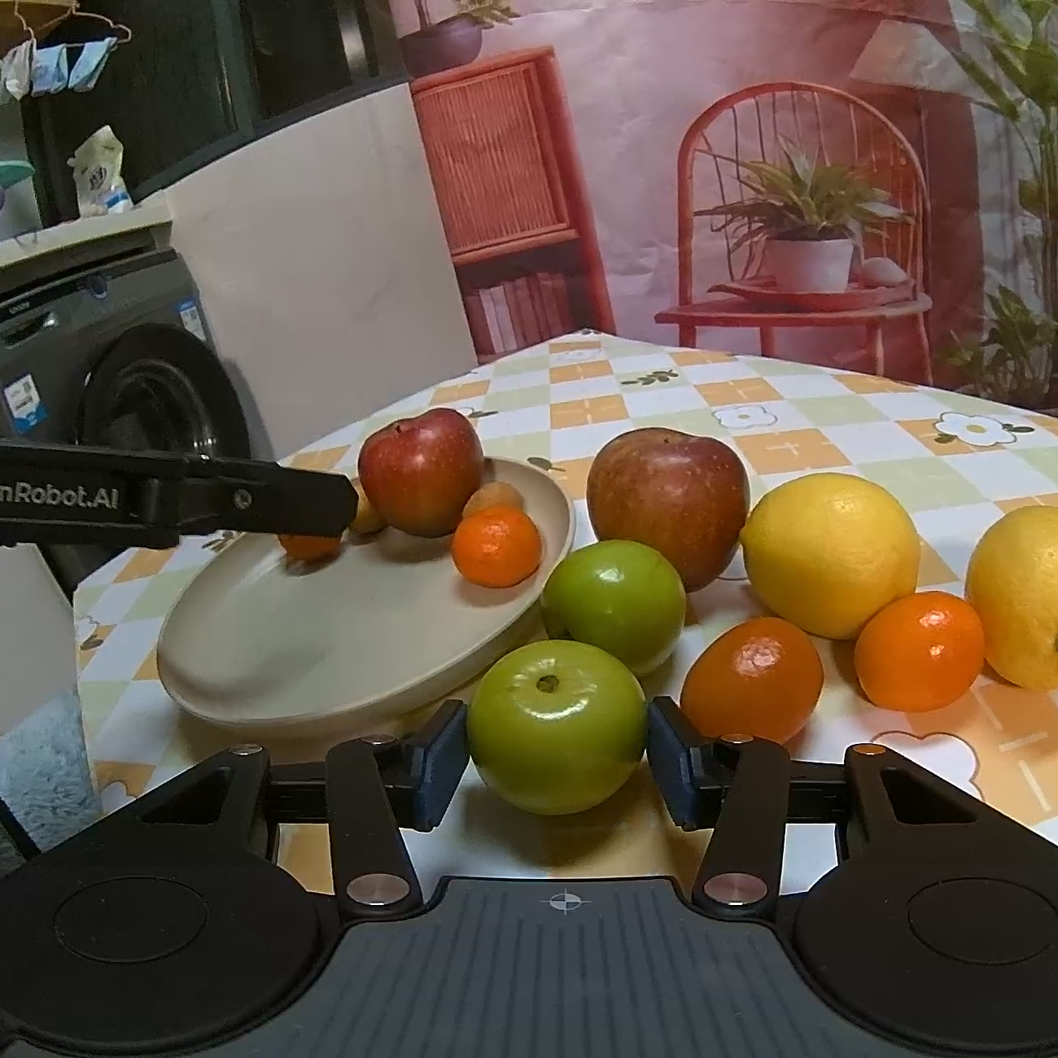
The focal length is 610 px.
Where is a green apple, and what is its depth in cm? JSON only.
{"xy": [556, 714], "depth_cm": 12.4}
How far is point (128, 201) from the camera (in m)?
0.929
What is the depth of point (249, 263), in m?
1.058
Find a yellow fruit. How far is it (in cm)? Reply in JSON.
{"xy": [832, 548], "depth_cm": 17.7}
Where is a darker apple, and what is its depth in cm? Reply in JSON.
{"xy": [669, 490], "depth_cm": 20.5}
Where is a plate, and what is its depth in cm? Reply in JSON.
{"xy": [267, 644], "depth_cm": 25.4}
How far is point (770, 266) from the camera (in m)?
0.785
